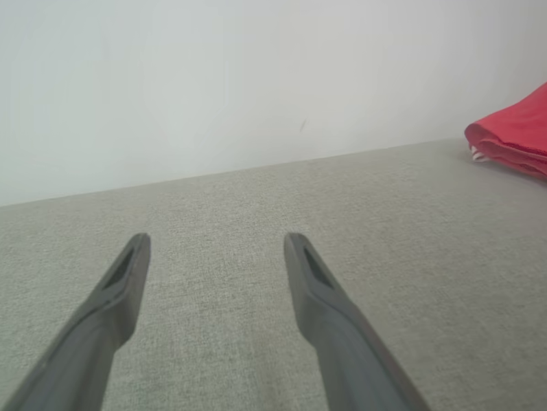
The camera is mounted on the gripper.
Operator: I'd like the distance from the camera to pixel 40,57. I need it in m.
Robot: about 0.388 meters
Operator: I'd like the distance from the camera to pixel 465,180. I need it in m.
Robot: about 0.332 meters
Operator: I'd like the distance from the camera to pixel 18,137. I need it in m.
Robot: about 0.412 meters
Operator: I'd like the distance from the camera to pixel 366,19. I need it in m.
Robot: about 0.513 meters
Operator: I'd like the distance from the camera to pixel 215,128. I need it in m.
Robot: about 0.503 meters
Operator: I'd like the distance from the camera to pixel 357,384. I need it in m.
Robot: about 0.067 meters
